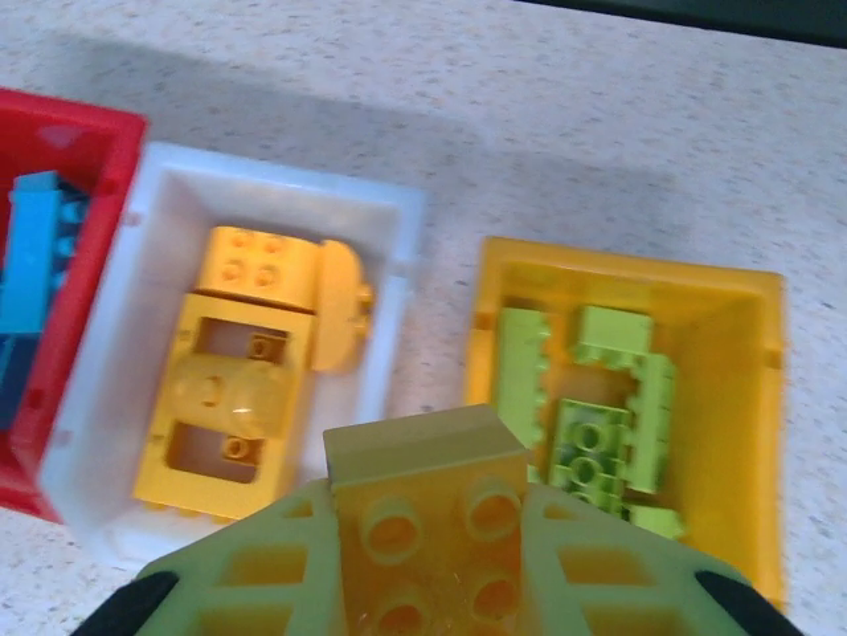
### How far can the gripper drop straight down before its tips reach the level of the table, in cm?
17.6 cm

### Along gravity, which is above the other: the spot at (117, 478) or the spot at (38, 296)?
The spot at (38, 296)

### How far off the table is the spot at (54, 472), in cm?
7.8 cm

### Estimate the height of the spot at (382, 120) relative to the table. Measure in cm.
0.0 cm

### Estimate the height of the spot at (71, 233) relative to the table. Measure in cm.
6.0 cm

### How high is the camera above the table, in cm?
27.4 cm

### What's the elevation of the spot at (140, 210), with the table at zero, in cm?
7.7 cm

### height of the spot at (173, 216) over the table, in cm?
6.3 cm

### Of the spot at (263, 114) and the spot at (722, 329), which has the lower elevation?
The spot at (263, 114)

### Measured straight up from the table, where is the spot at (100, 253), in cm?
7.6 cm

